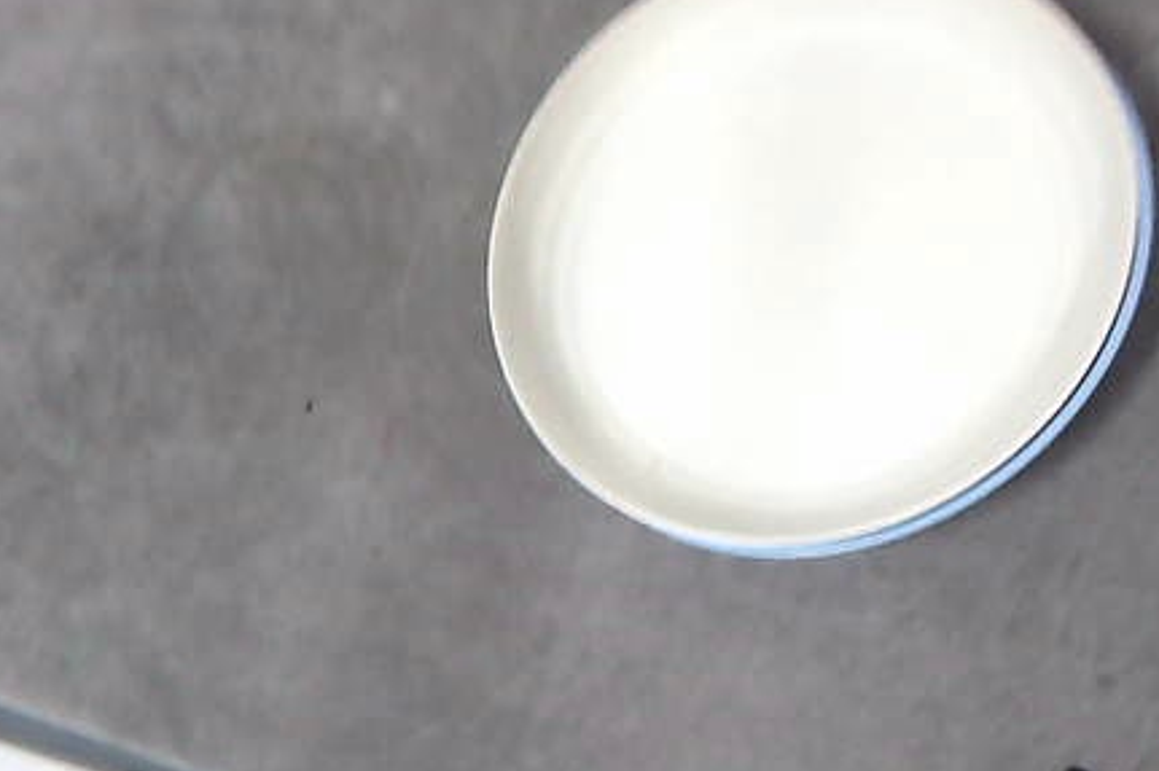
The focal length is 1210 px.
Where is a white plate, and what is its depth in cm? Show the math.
Pixel: (810, 232)
Opposite edges: (580, 482), (1058, 5)
Size in pixels = sqrt((1058 - 580)^2 + (482 - 5)^2) = 675 px
Real size ≈ 20.4 cm
Depth = focal length * real size / size in pixels = 1210 * 20.4 / 675 = 36.6 cm
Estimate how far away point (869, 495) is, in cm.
37.1
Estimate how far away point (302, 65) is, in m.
0.536
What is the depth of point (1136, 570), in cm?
34.2
